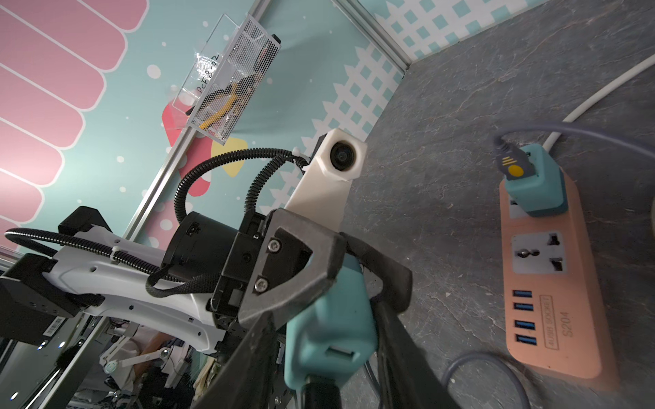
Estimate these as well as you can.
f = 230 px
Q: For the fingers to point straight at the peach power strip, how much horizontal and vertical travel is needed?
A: 6.4 inches right, 2.3 inches down
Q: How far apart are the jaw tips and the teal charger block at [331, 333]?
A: 0.5 inches
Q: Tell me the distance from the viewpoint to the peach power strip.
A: 6.2 inches
